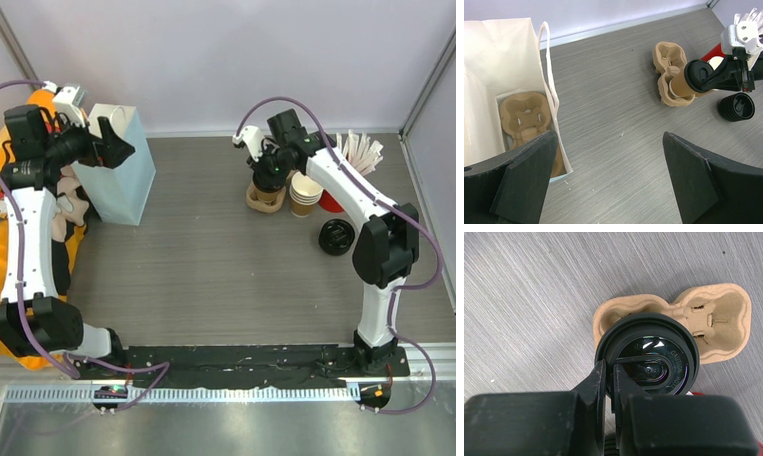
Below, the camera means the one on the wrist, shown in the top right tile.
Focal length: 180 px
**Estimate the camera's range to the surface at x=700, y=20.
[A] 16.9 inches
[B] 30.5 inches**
[B]

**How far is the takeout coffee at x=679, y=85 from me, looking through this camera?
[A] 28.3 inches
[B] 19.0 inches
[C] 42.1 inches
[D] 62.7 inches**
[B]

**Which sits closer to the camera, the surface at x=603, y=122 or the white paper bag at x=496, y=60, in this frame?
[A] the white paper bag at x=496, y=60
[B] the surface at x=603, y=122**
[A]

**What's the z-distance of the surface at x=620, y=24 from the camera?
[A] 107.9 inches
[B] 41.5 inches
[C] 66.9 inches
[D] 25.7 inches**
[D]

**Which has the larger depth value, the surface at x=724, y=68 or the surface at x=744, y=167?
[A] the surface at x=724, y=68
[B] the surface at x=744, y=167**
[A]

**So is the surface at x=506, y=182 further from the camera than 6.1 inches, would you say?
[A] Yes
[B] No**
[B]

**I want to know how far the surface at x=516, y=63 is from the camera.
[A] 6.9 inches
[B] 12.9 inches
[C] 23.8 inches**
[B]

